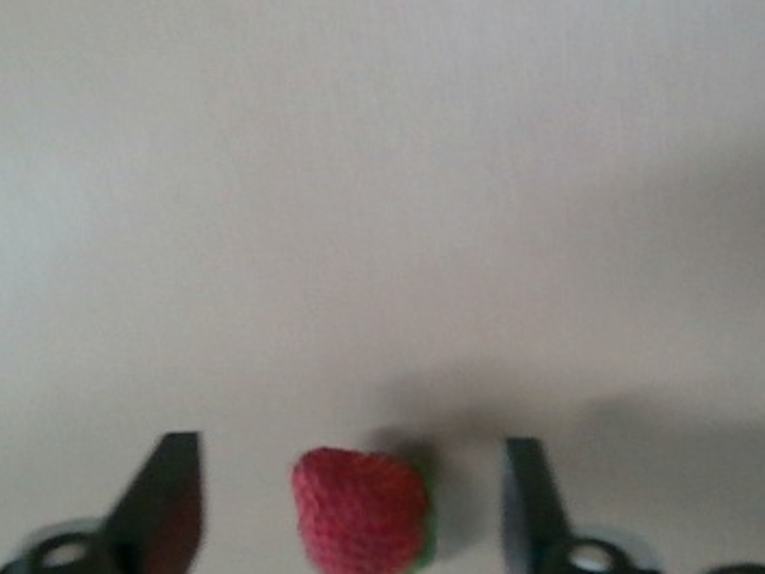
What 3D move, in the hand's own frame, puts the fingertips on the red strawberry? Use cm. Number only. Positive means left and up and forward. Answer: [-0.2, -0.7, 0.3]
